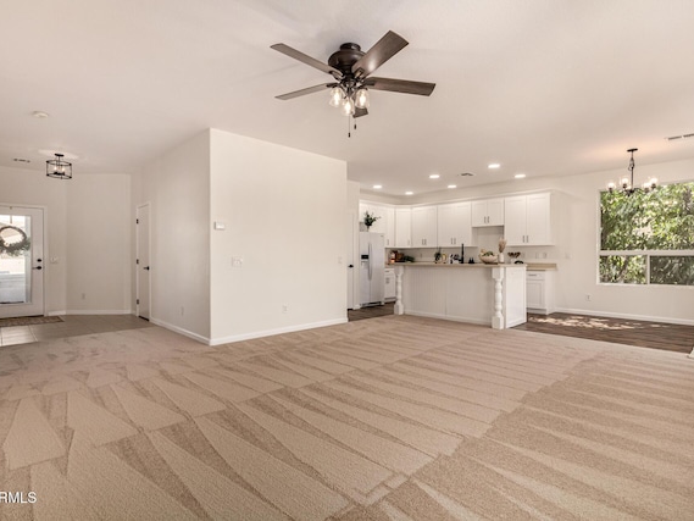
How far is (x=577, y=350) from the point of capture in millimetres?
4535

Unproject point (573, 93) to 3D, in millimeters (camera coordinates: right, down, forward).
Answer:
(2243, -1657, 3747)

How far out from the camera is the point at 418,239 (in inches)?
379

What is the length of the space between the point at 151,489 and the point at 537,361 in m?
3.75

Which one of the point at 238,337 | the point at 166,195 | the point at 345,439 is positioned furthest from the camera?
the point at 166,195

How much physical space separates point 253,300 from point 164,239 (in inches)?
81.0

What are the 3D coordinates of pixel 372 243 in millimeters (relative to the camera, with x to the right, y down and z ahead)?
(576, -394, 8575)

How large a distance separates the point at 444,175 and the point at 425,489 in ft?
21.4

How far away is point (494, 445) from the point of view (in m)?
2.24

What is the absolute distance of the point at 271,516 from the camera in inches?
63.4

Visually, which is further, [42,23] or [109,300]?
[109,300]

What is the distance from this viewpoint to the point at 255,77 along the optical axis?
133 inches

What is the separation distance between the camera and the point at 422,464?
2030 mm

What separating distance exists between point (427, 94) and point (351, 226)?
17.2 feet

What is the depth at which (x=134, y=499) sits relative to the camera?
1.72 m

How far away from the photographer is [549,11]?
251 centimetres

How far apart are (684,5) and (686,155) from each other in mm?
4913

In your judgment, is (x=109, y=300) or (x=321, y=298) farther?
(x=109, y=300)

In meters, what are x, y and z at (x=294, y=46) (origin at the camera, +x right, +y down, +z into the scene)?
(-0.41, -1.66, 2.89)

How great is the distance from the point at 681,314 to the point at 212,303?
24.9 feet

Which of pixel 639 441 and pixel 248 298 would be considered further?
pixel 248 298

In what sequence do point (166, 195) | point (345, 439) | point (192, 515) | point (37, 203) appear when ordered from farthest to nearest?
1. point (37, 203)
2. point (166, 195)
3. point (345, 439)
4. point (192, 515)

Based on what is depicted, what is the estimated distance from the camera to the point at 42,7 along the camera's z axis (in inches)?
94.8
